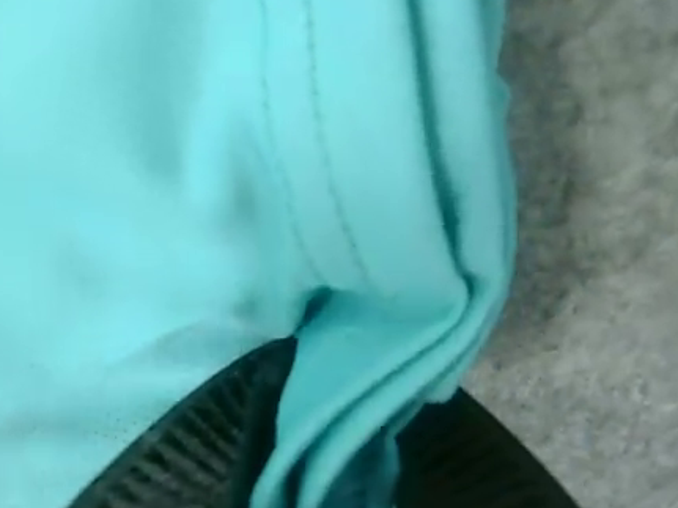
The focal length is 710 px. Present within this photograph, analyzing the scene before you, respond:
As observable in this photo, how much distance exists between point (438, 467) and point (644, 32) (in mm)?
65

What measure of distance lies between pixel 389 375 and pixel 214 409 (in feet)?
0.087

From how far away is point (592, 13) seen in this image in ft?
0.311

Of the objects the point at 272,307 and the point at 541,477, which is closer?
the point at 541,477

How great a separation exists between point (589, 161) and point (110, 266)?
2.98 inches

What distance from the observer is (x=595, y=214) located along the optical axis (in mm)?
107

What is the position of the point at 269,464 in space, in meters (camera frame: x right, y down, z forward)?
(-0.010, 0.030, 0.102)

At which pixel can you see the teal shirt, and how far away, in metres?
(82,180), 0.110 metres

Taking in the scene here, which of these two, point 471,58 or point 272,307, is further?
point 272,307

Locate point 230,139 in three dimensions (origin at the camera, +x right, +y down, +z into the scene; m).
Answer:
(-0.016, -0.017, 0.105)

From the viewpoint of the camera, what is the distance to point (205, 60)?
4.00 inches

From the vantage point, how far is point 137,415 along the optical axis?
128mm

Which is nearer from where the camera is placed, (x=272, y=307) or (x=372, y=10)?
(x=372, y=10)

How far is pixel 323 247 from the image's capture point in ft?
0.356

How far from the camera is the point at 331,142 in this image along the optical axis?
0.100 m

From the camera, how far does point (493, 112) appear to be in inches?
3.81

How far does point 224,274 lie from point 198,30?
37 millimetres

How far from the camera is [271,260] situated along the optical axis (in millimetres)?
114
